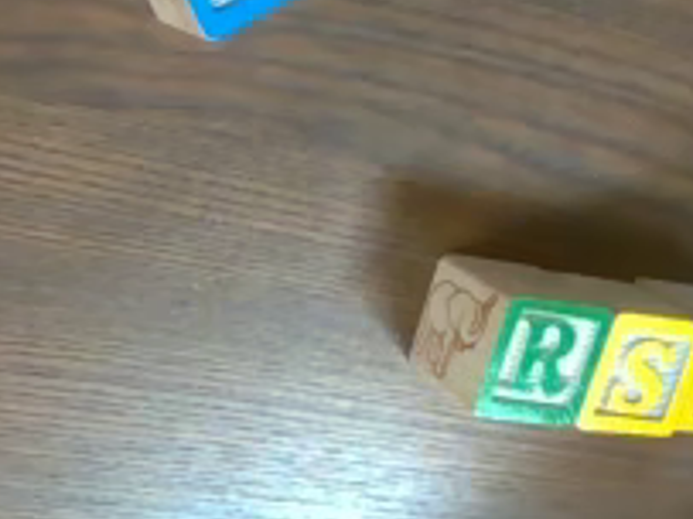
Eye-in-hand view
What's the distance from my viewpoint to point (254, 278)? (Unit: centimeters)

26 centimeters

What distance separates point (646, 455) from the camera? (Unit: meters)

0.34 meters

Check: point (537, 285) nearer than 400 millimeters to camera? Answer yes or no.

yes

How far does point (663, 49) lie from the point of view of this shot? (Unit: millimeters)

293 millimeters

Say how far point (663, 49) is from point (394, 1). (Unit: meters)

0.08 meters

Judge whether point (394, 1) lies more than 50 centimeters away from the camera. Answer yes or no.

no

